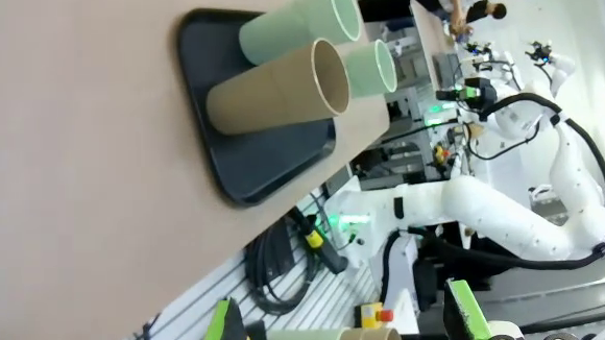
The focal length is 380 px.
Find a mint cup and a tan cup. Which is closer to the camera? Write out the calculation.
Mint cup: at (325, 14), depth ~ 44.8 cm
Tan cup: at (301, 87), depth ~ 37.4 cm
Compare the depths: 37.4 < 44.8
Closer to the camera: tan cup
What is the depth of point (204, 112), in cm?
44.2
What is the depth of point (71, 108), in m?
0.285
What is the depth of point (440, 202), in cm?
88.8
